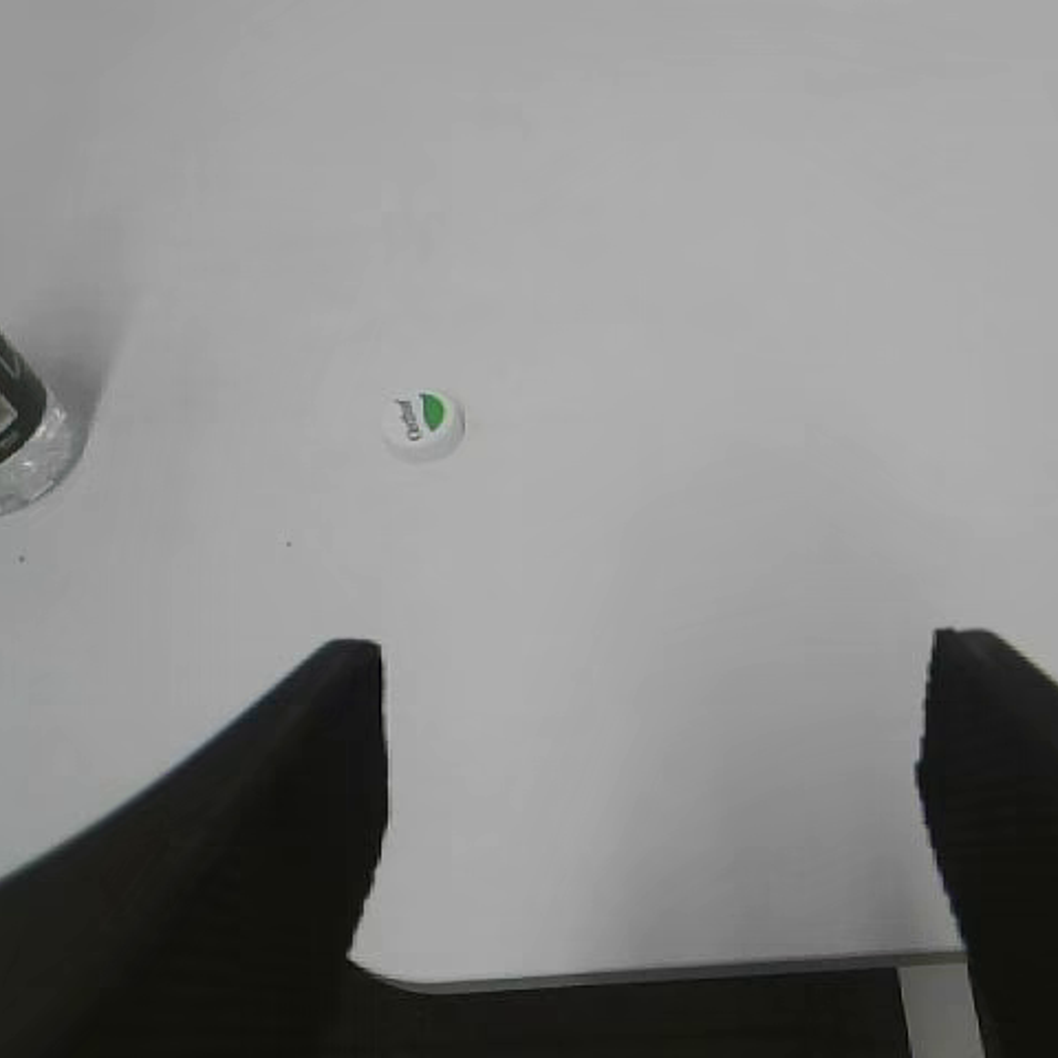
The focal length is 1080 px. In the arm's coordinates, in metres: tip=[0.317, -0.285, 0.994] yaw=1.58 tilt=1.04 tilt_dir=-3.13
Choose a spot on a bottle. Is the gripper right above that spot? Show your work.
Bottle: pixel (18, 446)
Spot straight below the gripper: (651, 1042)
Gap right in the image ≈ -0.229 m
Gap up in the image ≈ 0.197 m
Image right, in the arm's axes = (cos(yaw), sin(yaw)) = (cos(1.58), sin(1.58)) = (-0.009, 1.000)
Image up, in the arm's axes = (-sin(yaw), cos(yaw)) = (-1.000, -0.009)
Move = gap right * image right + gap up * image up = -0.229 * (-0.009, 1.000) + 0.197 * (-1.000, -0.009) = (-0.195, -0.231) m
Target = tip + move = (0.317, -0.285) + (-0.195, -0.231) = (0.122, -0.516) m
Length of the move = sqrt((-0.195)^2 + (-0.231)^2) = 0.302 m
Lined up (within 0.02 m)? 0.302 >= 0.02, so no
